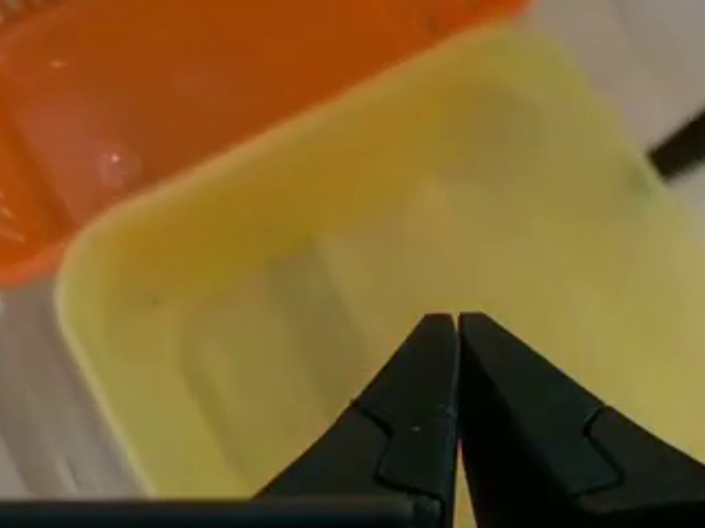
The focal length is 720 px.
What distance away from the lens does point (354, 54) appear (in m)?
0.234

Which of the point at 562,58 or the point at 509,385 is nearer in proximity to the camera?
the point at 509,385

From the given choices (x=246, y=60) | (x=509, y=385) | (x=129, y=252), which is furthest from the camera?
(x=246, y=60)

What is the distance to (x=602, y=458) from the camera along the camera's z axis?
6.3cm

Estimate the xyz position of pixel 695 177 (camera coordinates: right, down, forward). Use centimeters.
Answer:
(11.3, -2.8, 23.0)

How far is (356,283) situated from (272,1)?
9.9cm

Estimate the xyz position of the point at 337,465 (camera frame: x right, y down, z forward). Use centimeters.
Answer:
(-0.1, 1.8, 6.4)

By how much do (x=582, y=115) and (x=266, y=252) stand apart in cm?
11.3

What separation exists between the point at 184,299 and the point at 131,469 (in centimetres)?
4.8

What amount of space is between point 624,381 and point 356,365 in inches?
3.14

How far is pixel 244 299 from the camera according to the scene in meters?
0.215

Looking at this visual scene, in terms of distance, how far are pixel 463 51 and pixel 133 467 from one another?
0.450 feet

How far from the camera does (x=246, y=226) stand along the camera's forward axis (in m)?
0.195

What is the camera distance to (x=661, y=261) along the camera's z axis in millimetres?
222

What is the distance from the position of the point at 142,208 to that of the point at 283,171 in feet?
0.119

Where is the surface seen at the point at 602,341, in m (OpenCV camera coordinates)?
(0.076, 0.023, 0.215)

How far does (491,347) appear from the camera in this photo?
0.091m

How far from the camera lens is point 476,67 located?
0.576ft

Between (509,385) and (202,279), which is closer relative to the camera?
(509,385)

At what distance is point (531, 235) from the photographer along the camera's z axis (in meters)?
0.222

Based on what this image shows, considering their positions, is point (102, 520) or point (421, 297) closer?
point (102, 520)

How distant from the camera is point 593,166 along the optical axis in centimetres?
22.9

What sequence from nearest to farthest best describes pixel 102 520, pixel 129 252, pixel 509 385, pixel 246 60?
1. pixel 102 520
2. pixel 509 385
3. pixel 129 252
4. pixel 246 60
